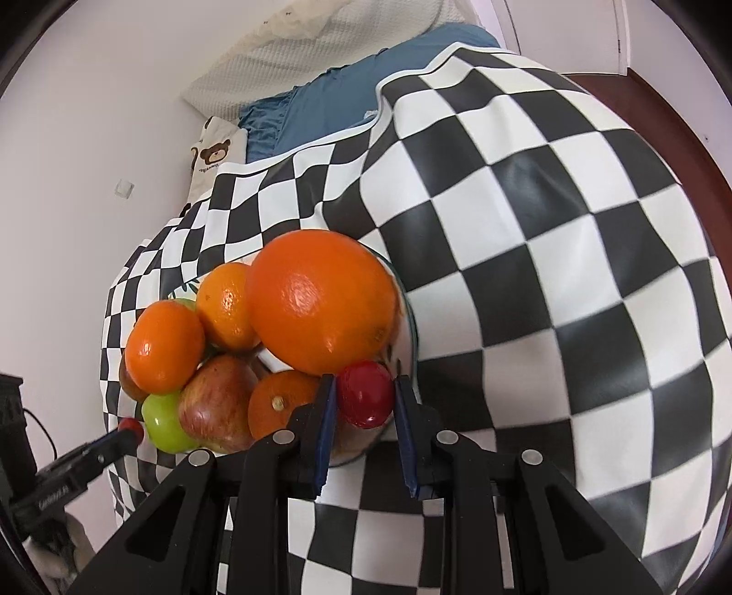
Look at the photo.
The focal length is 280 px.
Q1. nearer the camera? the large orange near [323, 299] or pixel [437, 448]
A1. pixel [437, 448]

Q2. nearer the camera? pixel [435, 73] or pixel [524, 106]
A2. pixel [524, 106]

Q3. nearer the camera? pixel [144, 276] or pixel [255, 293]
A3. pixel [255, 293]

